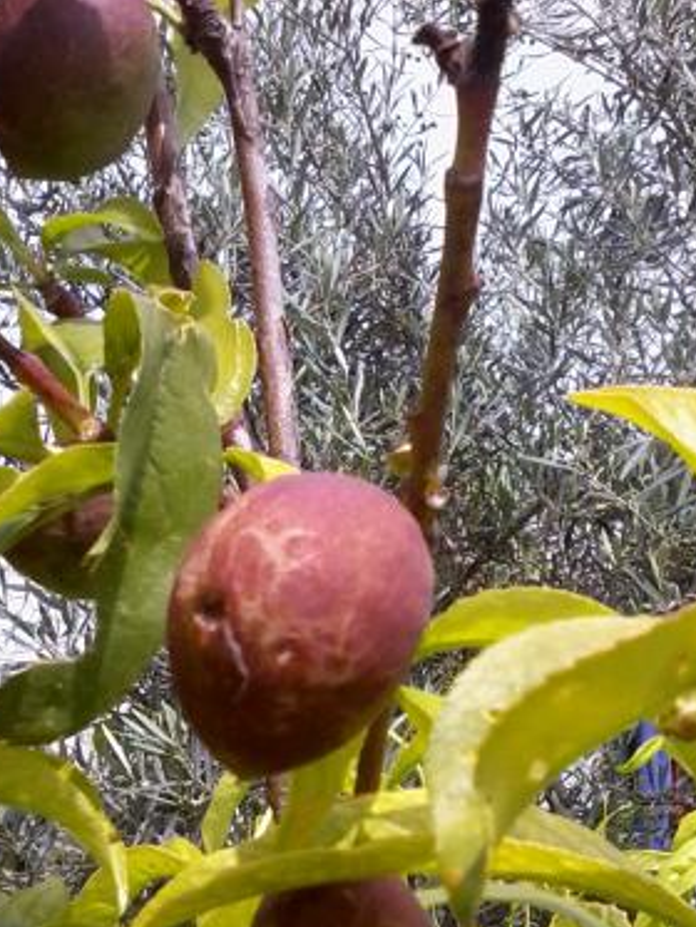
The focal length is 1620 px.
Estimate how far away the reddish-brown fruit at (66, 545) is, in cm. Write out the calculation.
Edges: (8, 563), (112, 492)
Actual size: about 4.4 cm
Size in the image = sqrt((112 - 8)^2 + (563 - 492)^2) = 126 px
Distance from the camera = focal length * actual size / size in the image = 1620 * 4.4 / 126 = 56.6 cm
